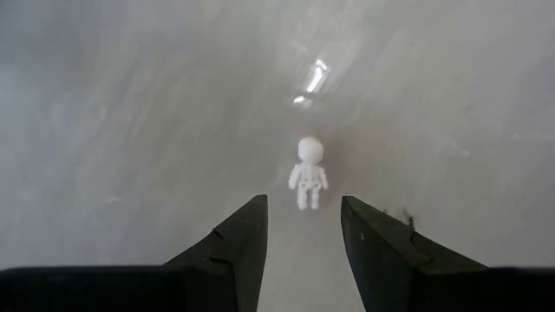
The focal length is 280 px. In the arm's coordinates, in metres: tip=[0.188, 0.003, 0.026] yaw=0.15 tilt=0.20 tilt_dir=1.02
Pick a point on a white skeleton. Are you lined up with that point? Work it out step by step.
White skeleton: pixel (307, 178)
Where the gripper would land: (291, 183)
Error right in the image: about 0.007 m
Error up in the image: about 0.002 m
Image right, in the arm's axes = (cos(yaw), sin(yaw)) = (cos(0.15), sin(0.15)) = (0.989, 0.149)
Image up, in the arm's axes = (-sin(yaw), cos(yaw)) = (-0.149, 0.989)
Move = error right * image right + error up * image up = 0.007 * (0.989, 0.149) + 0.002 * (-0.149, 0.989) = (0.007, 0.003) m
Target = tip + move = (0.188, 0.003) + (0.007, 0.003) = (0.195, 0.006) m
Distance to move = sqrt(0.007^2 + 0.003^2) = 0.008 m
Lined up (within 0.02 m)? 0.008 < 0.02, so yes
